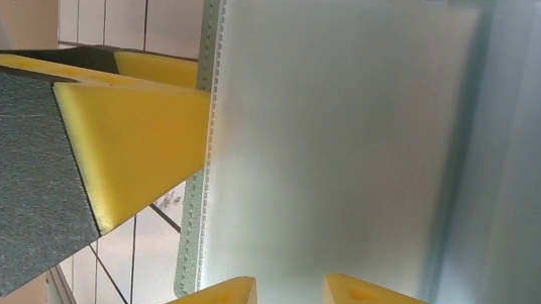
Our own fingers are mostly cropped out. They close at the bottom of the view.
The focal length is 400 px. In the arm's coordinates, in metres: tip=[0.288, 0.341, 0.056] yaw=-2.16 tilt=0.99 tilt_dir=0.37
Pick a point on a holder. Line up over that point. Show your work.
Holder: at (333, 134)
Going straight down, the gripper lands at: (348, 279)
Error right in the image ~ 0.002 m
Error up in the image ~ 0.038 m
Image right, in the arm's axes = (cos(yaw), sin(yaw)) = (cos(-2.16), sin(-2.16)) = (-0.556, -0.831)
Image up, in the arm's axes = (-sin(yaw), cos(yaw)) = (0.831, -0.556)
Move = error right * image right + error up * image up = 0.002 * (-0.556, -0.831) + 0.038 * (0.831, -0.556) = (0.030, -0.023) m
New position = tip + move = (0.288, 0.341) + (0.030, -0.023) = (0.318, 0.318) m
Distance to move = sqrt(0.030**2 + (-0.023)**2) = 0.038 m
Lined up before moving (within 0.02 m)? 0.038 >= 0.02, so no
